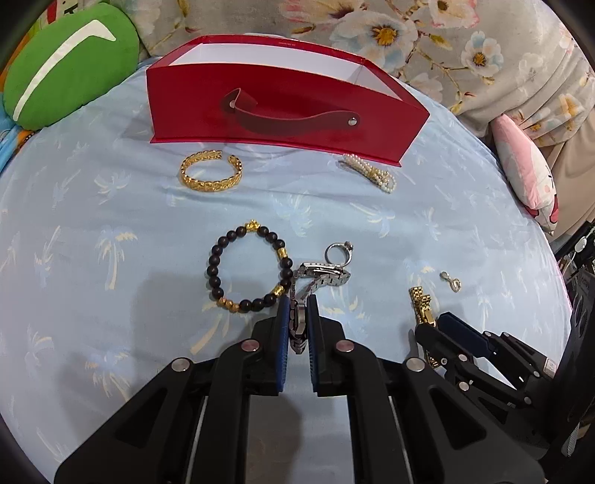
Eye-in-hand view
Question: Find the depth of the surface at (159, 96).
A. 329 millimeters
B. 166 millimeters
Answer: B

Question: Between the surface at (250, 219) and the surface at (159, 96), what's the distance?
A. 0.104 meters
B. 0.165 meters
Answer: B

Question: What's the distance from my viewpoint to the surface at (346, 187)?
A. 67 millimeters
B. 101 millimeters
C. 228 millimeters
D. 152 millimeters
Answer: C

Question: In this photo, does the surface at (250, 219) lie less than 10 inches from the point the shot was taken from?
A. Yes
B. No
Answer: A

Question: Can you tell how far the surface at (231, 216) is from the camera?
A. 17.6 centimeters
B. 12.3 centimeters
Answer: A

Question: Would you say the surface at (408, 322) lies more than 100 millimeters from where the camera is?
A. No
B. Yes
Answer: B

